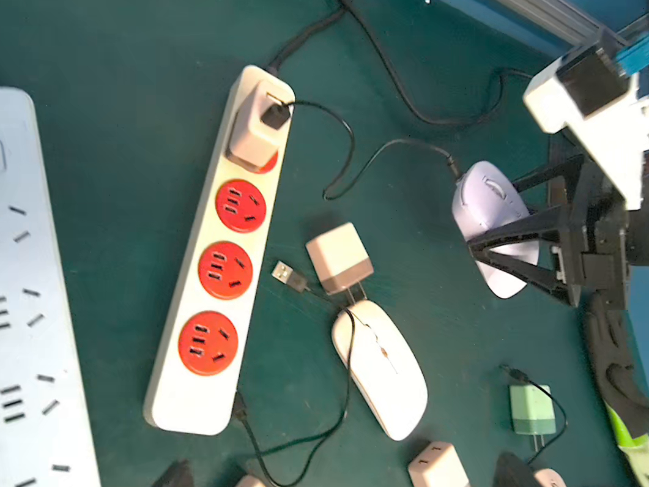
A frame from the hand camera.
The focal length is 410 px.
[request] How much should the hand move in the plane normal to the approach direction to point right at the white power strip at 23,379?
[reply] 15.5 centimeters to the left / 6.2 centimeters down
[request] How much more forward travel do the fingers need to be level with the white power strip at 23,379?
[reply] 8.5 centimeters
